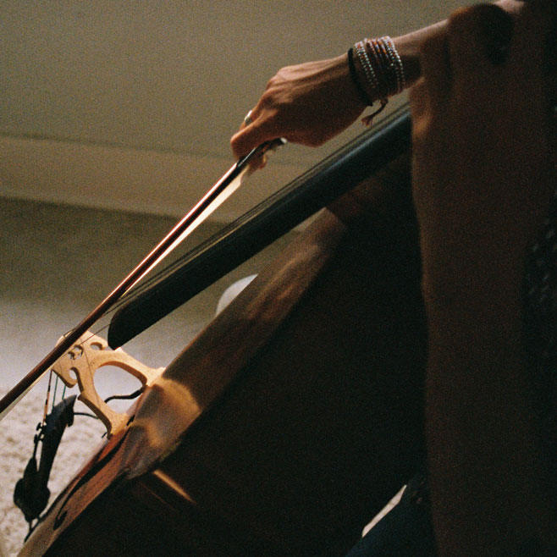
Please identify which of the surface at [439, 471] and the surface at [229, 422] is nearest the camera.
The surface at [439, 471], I think.
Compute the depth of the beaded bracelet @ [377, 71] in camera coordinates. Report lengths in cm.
The camera is 82.9 cm from the beaded bracelet @ [377, 71].
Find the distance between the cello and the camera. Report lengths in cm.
Looks like 74.5 cm.
